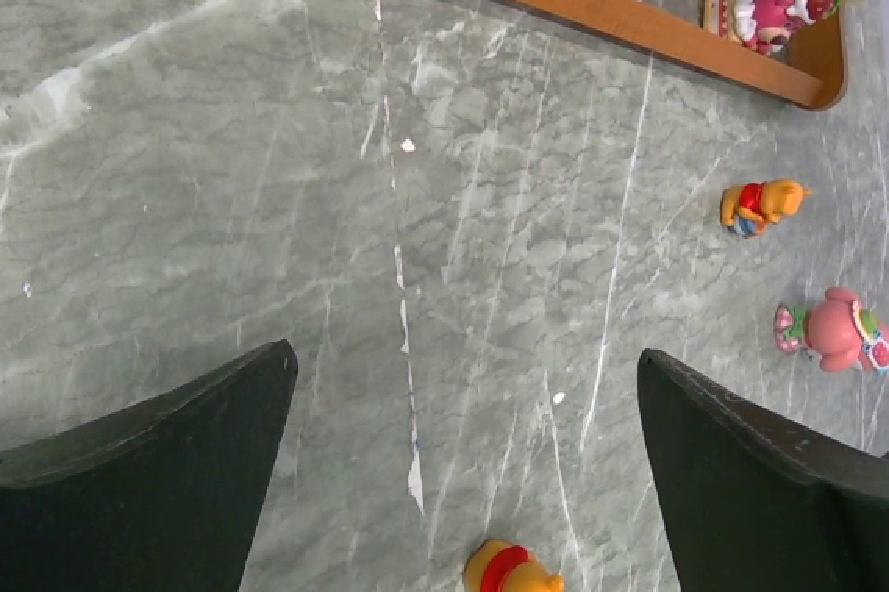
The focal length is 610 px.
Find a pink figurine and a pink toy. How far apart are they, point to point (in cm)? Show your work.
Pink figurine: at (750, 13), depth ≈ 37.7 cm
Pink toy: at (838, 330), depth ≈ 41.1 cm
Gap in the image plane ≈ 21.3 cm
Depth gap = 41.1 - 37.7 = 3.4 cm
Total distance = √(gap in the image plane² + depth gap²) = √(21.3² + 3.4²) = 21.6 cm
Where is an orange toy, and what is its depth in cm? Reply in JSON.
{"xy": [508, 580], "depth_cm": 24.4}
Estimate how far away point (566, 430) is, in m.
0.308
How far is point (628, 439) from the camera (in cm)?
33.9
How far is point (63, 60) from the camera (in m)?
0.183
